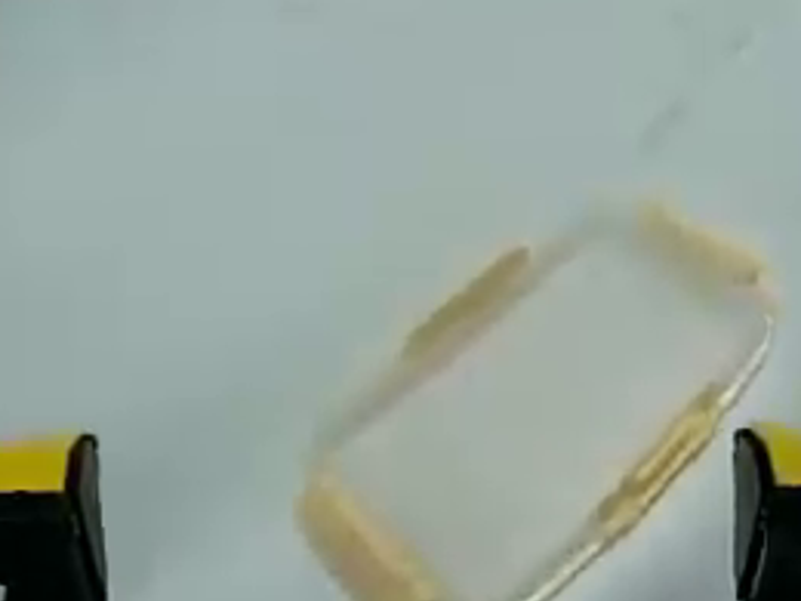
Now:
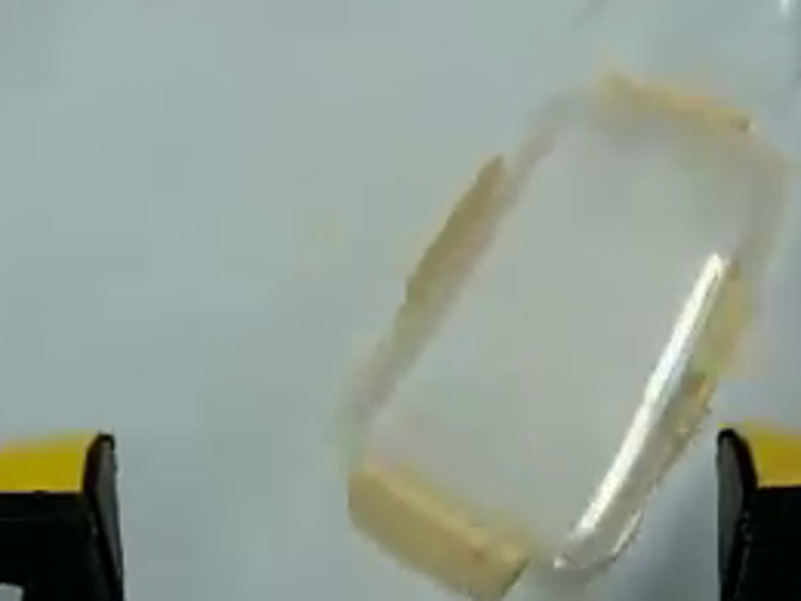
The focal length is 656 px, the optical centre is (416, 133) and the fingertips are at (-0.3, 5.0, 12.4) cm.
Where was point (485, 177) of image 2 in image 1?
[507, 261]
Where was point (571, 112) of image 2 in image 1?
[603, 230]
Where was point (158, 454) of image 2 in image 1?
[144, 430]
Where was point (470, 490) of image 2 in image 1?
[411, 529]
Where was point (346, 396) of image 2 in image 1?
[326, 420]
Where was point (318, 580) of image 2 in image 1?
[253, 570]
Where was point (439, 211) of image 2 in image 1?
[460, 281]
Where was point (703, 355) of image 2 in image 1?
[651, 468]
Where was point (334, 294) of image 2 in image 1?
[345, 328]
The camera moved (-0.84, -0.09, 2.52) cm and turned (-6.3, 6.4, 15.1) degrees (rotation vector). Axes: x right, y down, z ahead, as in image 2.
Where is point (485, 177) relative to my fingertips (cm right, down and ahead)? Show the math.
Match in image 1: (507, 261)
Lens distortion: too large to triangulate
Depth ~ 26.8 cm
Right of the camera = (x - centre x) * depth / focal length = (485 - 416) * 26.8 / 656 = 2.8 cm
Down from the camera = (y - centre y) * depth / focal length = (177 - 133) * 26.8 / 656 = 1.8 cm
Offset = (right, down, depth) - fingertips = (2.8, 1.8, 26.8) - (-0.3, 5.0, 12.4) = (3.1, -3.2, 14.4) cm
Between the fingers? no
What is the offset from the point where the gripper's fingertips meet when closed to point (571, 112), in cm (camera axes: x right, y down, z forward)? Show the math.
Match in image 1: (603, 230)
Lens distortion: too large to triangulate
Depth ~ 27.6 cm
Right of the camera = (x - centre x) * depth / focal length = (571 - 416) * 27.6 / 656 = 6.5 cm
Down from the camera = (y - centre y) * depth / focal length = (112 - 133) * 27.6 / 656 = -0.9 cm
Offset = (right, down, depth) - fingertips = (6.5, -0.9, 27.6) - (-0.3, 5.0, 12.4) = (6.8, -5.9, 15.2) cm
Between the fingers? no
